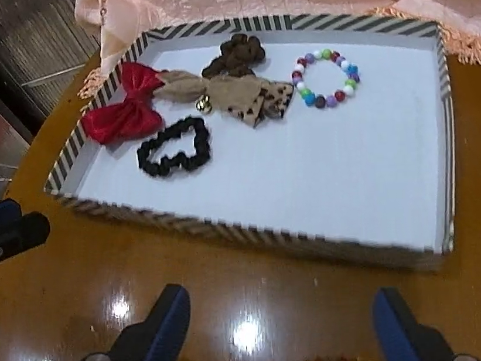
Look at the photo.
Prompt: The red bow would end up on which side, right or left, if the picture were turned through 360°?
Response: left

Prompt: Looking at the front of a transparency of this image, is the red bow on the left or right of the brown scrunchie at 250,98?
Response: left

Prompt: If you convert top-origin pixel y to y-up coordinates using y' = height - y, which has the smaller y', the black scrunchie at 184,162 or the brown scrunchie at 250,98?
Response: the black scrunchie

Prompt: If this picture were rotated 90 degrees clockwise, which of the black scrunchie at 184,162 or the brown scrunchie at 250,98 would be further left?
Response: the black scrunchie

